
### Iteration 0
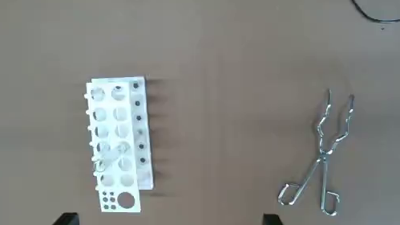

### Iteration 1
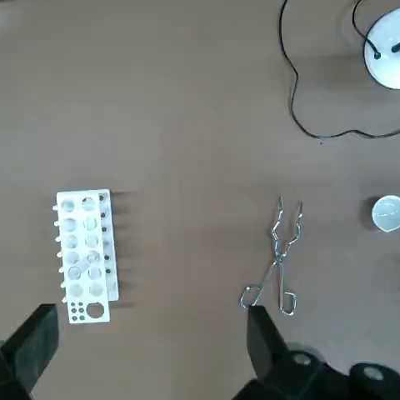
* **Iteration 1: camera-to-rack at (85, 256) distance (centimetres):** 53.8
